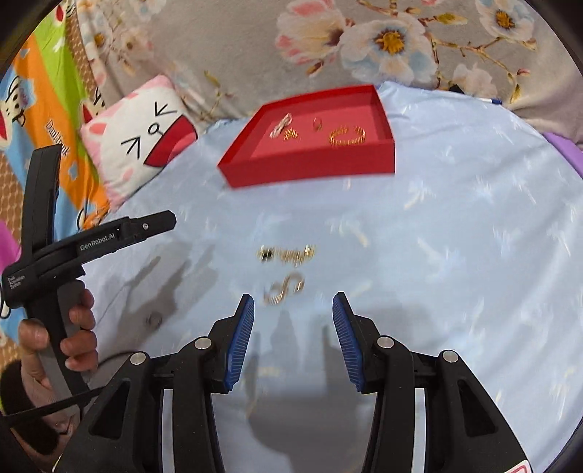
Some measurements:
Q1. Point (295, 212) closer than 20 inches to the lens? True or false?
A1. True.

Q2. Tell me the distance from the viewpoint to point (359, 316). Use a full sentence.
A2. Point (359, 316) sits 3.7 inches from the camera.

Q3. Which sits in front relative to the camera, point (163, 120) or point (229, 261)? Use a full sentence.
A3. Looking at point (163, 120) and point (229, 261), the camera sits closer to point (229, 261).

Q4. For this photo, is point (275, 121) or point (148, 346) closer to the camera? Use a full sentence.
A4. In the depth comparison of point (275, 121) and point (148, 346), the closer one is point (148, 346).

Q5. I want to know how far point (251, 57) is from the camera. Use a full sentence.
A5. Point (251, 57) sits 16.4 inches from the camera.

